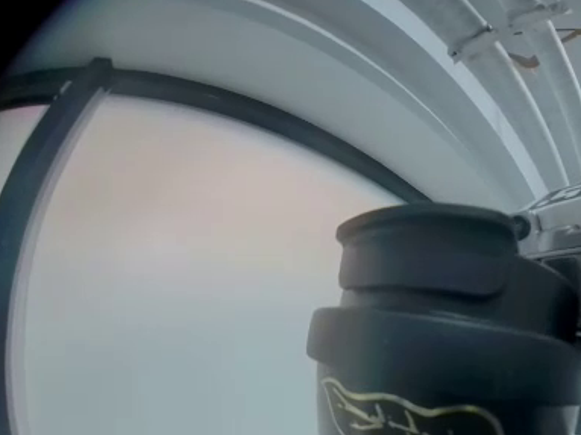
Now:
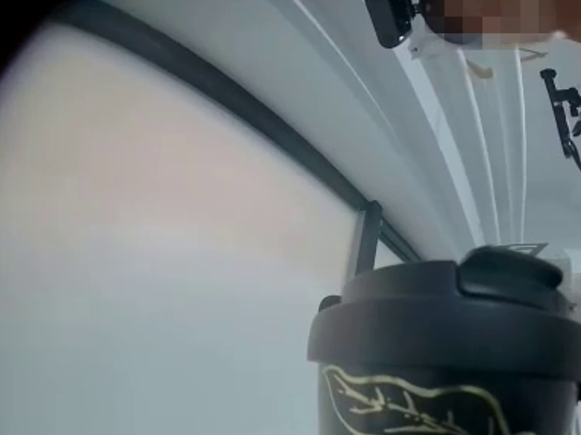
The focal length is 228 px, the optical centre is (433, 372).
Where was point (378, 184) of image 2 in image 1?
[447, 188]
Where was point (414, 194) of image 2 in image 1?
[484, 194]
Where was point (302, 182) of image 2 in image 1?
[374, 197]
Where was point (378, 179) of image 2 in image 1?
[446, 184]
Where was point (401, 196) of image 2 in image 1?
[471, 197]
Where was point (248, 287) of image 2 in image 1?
[333, 297]
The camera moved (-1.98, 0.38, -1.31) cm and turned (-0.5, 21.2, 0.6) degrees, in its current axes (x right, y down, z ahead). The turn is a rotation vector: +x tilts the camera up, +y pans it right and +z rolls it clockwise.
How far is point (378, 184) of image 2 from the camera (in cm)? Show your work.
Same point in image 1: (447, 188)
Lens distortion: too large to triangulate
Depth: about 95.4 cm
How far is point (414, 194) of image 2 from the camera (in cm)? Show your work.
Same point in image 1: (484, 194)
Lens distortion: too large to triangulate
Depth: about 102.9 cm
